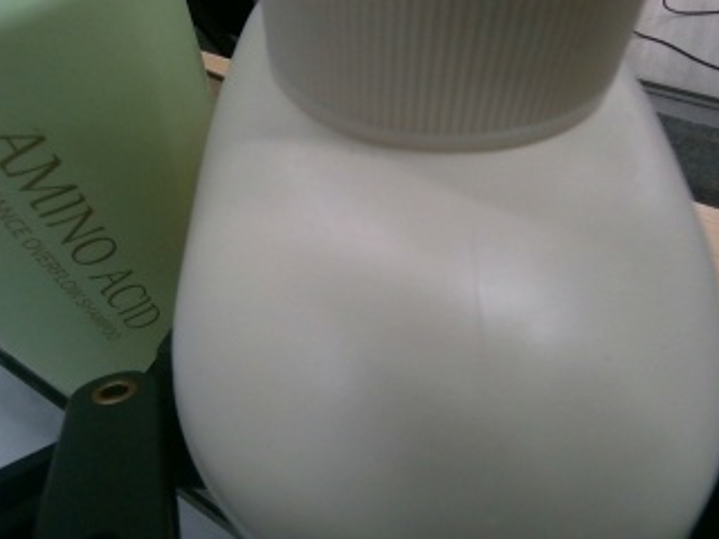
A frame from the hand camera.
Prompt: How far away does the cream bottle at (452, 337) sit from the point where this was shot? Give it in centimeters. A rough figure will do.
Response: 6 cm

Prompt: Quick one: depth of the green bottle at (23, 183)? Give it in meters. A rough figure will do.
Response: 0.08 m

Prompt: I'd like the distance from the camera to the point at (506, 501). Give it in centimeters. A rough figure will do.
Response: 6 cm

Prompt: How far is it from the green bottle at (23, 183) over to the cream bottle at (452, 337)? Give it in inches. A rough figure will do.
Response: 3 in

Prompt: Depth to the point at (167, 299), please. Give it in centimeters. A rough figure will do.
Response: 11 cm

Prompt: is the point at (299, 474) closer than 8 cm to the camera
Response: yes

